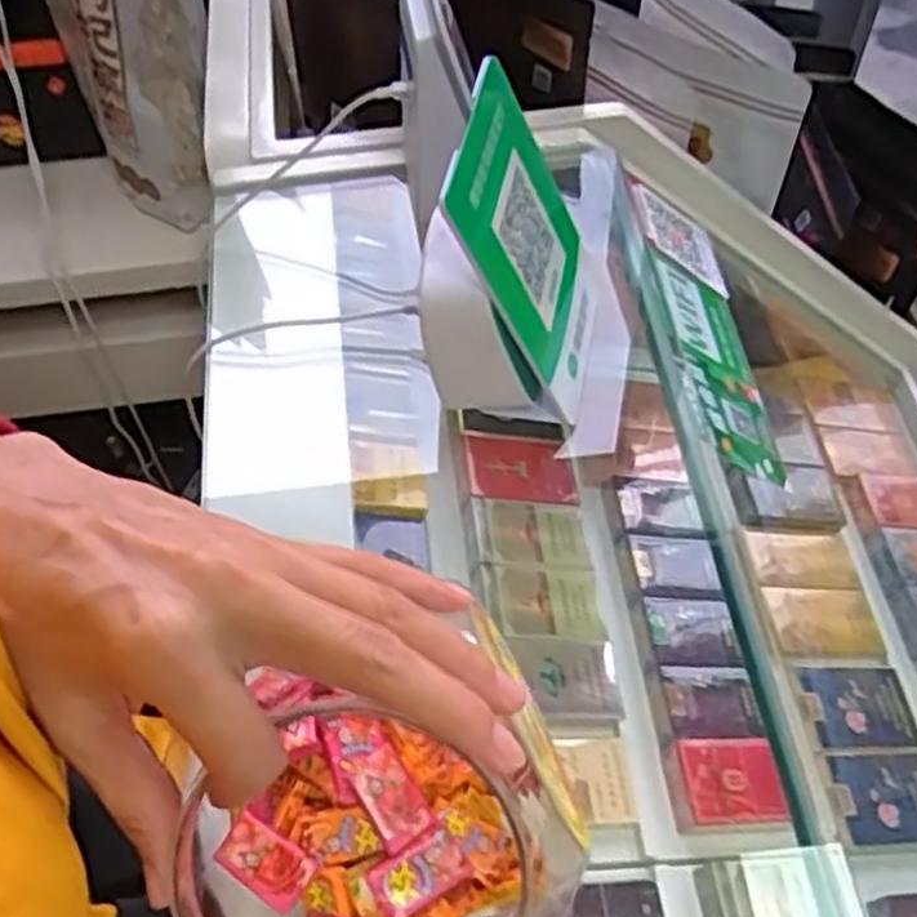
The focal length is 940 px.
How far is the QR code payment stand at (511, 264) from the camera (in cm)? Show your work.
Opposite edges: (495, 57), (463, 411)
Physical span ≈ 18.8 cm
Apparent span = √((495 - 463)² + (411 - 57)²) = 355 px
Distance from the camera = focal length · physical span / apparent span = 940 · 18.8 / 355 = 49.8 cm
